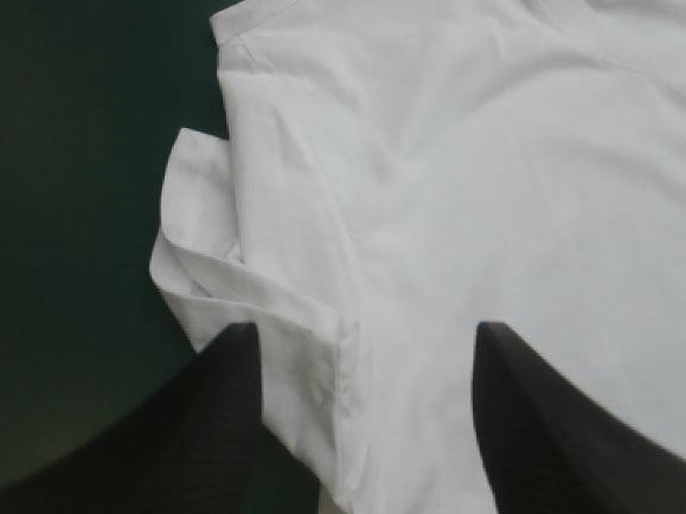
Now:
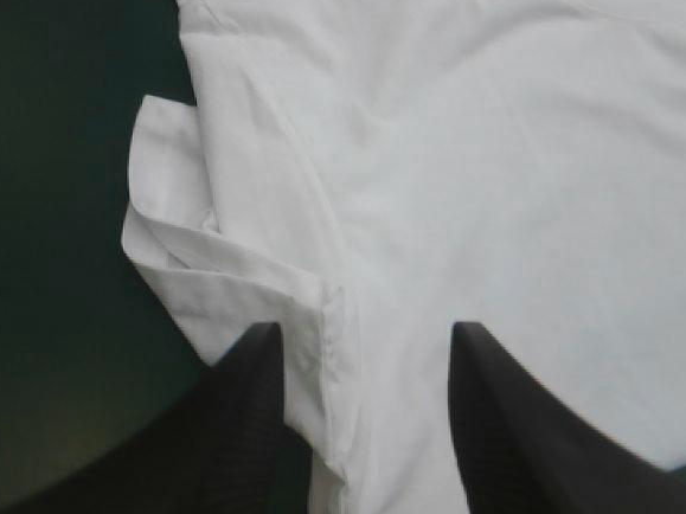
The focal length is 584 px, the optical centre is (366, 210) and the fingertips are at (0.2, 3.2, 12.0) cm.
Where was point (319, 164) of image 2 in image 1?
[342, 201]
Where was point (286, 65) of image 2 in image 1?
[315, 105]
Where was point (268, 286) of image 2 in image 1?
[287, 317]
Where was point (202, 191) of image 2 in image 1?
[229, 221]
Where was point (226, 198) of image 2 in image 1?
[252, 230]
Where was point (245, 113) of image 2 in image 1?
[275, 149]
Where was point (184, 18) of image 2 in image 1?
[222, 57]
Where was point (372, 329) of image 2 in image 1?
[385, 366]
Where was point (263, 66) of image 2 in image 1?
[294, 105]
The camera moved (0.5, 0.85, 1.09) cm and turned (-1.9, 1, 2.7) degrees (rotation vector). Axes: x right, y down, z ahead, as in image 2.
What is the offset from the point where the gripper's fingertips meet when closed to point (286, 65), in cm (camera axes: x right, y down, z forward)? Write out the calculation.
Match in image 1: (315, 105)
Lens distortion: small
With the camera's turn undone = (315, 105) rotated by (1.9, -1, -2.7) degrees = (299, 87)
Parallax in y = 87 − 65 = 22 px
Pixels from centre = 87 − 210 = -123 px
Depth = (focal length × move down − pixels from centre × move ahead) / parallax = (584 × 0.85 − (-123) × 1.09) / 22 = (496.4 − (-134.07)) / 22 = 630.47 / 22 = 28.7 cm
Right of the camera = (x − centre x) × depth / focal length = (286 − 366) × 28.7 / 584 = -3.9 cm
Down from the camera = (y − centre y) × depth / focal length = (65 − 210) × 28.7 / 584 = -7.1 cm
From the fingertips = (right, down, depth) − fingertips = (-3.9, -7.1, 28.7) − (0.2, 3.2, 12.0) = (-4.1, -10.3, 16.7) cm
Between the fingers? no
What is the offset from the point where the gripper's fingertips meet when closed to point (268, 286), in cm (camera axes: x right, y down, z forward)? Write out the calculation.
Match in image 1: (287, 317)
Lens distortion: small
With the camera's turn undone = (287, 317) rotated by (1.9, -1, -2.7) degrees = (282, 301)
Parallax in y = 301 − 286 = 15 px
Pixels from centre = 301 − 210 = 91 px
Depth = (focal length × move down − pixels from centre × move ahead) / parallax = (584 × 0.85 − 91 × 1.09) / 15 = (496.4 − 99.19) / 15 = 397.21 / 15 = 26.5 cm
Right of the camera = (x − centre x) × depth / focal length = (268 − 366) × 26.5 / 584 = -4.4 cm
Down from the camera = (y − centre y) × depth / focal length = (286 − 210) × 26.5 / 584 = 3.4 cm
From the fingertips = (right, down, depth) − fingertips = (-4.4, 3.4, 26.5) − (0.2, 3.2, 12.0) = (-4.6, 0.2, 14.5) cm
Between the fingers? no
